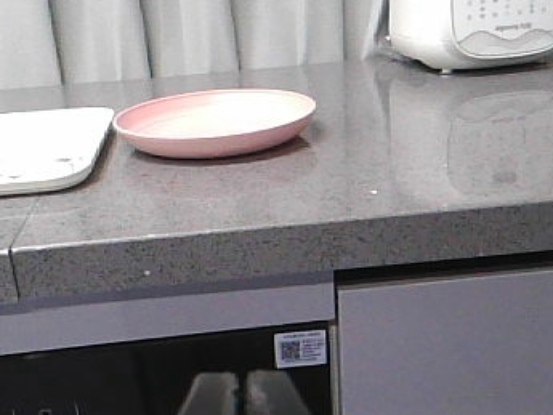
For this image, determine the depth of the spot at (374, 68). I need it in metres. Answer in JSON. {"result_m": 1.107}
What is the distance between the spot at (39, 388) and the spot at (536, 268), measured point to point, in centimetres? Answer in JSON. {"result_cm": 38.8}
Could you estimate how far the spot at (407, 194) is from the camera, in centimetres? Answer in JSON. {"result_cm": 60.3}
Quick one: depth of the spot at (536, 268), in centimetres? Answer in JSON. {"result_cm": 60.5}
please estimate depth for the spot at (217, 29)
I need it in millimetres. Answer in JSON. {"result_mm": 1148}
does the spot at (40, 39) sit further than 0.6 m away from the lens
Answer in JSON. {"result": true}
